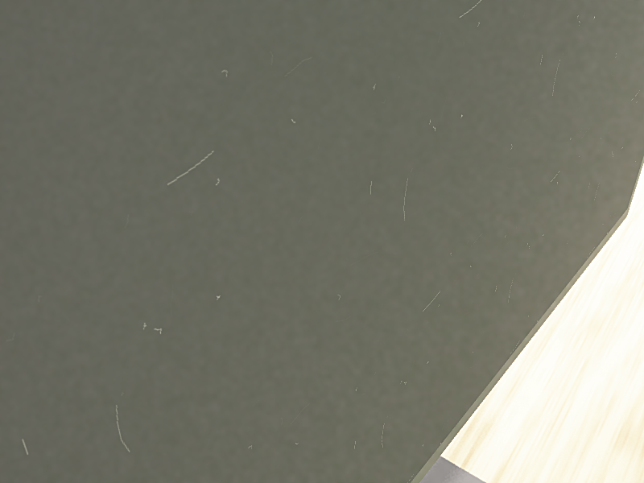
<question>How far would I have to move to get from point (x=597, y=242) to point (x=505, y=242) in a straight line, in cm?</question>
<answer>approximately 17.1 centimetres</answer>
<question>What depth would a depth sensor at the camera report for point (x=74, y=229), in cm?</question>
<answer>approximately 11.2 centimetres</answer>
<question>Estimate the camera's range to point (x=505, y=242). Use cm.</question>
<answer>approximately 28.9 centimetres</answer>
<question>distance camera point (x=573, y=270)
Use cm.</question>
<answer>approximately 41.0 centimetres</answer>
